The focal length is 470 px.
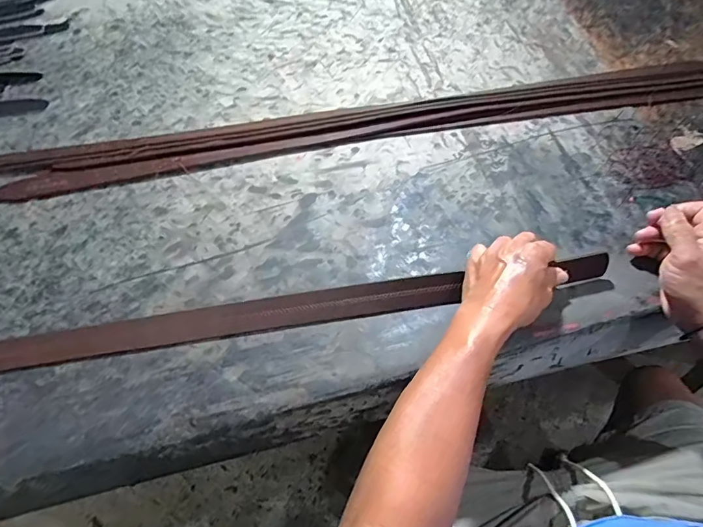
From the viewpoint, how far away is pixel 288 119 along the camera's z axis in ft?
2.240

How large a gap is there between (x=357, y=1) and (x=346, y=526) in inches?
31.51

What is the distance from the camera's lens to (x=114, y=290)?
550mm

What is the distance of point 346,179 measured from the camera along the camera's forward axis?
2.006ft

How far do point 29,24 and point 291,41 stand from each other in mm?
460

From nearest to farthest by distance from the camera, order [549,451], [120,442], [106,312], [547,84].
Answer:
[120,442], [106,312], [547,84], [549,451]

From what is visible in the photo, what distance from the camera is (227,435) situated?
0.467 m

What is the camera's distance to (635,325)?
1.575 feet

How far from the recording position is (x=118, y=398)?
48.4 centimetres

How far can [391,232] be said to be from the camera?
1.842 ft

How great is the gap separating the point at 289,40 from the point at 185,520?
1054mm

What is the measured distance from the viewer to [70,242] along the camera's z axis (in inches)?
23.35

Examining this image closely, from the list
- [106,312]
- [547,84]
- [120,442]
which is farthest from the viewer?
[547,84]

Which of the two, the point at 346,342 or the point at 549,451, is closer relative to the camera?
the point at 346,342

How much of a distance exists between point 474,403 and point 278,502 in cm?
91.7

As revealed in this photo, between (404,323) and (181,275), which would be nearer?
(404,323)

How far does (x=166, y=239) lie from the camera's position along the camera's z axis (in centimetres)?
58.6

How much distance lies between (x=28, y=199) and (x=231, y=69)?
338 mm

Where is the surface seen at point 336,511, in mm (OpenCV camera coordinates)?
(-33, 576, 1087)

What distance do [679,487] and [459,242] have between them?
0.350 meters

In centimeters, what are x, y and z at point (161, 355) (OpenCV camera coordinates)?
(-19.7, 9.6, 50.2)

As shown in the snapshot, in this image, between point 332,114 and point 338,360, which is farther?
point 332,114

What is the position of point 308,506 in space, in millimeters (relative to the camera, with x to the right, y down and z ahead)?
(-99, 570, 1103)
